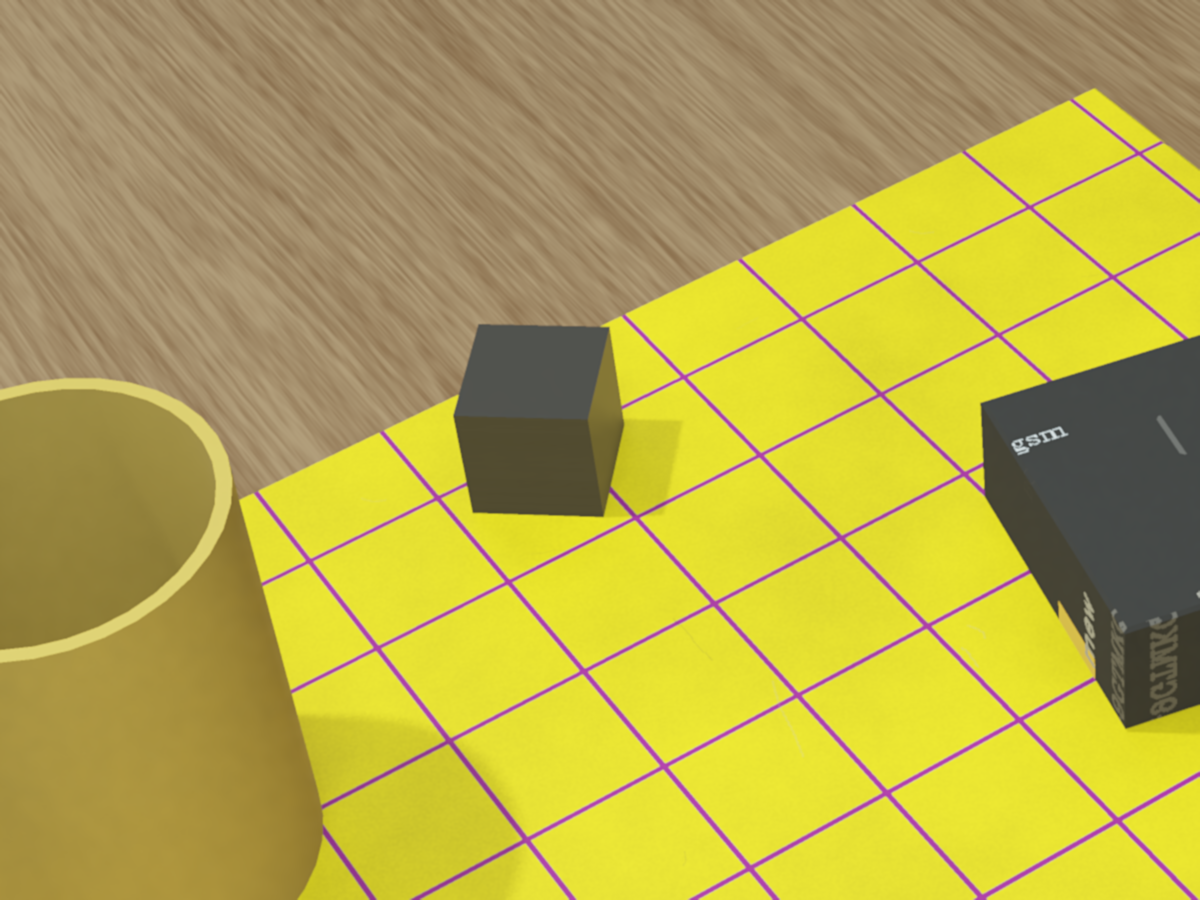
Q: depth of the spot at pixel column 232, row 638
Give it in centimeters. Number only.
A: 59.7
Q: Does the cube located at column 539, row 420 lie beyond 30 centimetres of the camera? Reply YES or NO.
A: YES
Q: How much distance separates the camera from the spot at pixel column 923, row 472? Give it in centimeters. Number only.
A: 71.4
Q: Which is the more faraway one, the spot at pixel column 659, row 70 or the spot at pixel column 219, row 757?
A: spot at pixel column 659, row 70
